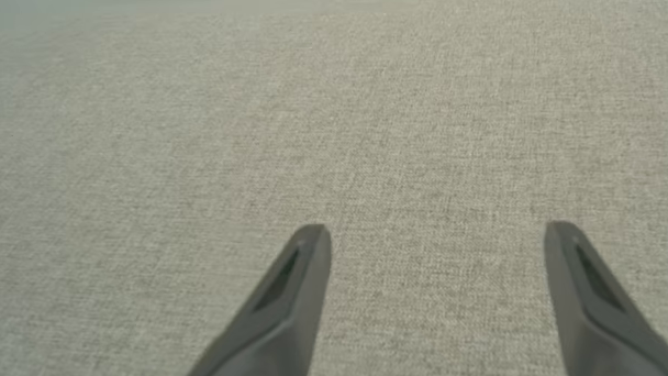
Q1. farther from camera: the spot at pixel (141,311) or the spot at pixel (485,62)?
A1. The spot at pixel (485,62).

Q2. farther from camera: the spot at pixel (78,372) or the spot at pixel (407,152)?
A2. The spot at pixel (407,152).

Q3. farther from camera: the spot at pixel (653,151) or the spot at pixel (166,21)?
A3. The spot at pixel (166,21).

